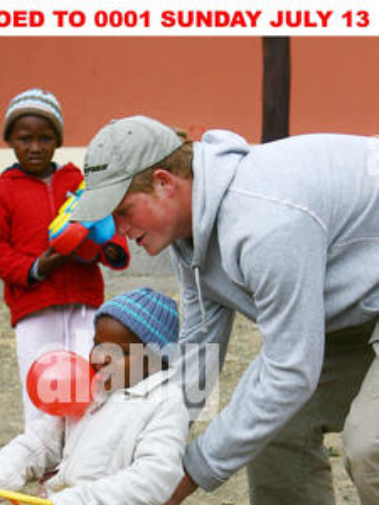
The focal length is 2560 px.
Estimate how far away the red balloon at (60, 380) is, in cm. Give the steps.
Opposite edges: (25, 384), (93, 384)
Actual size: about 17.7 cm
Apparent size = 93 - 25 = 68 px
Depth = focal length * actual size / apparent size = 2560 * 17.7 / 68 = 666.4 cm
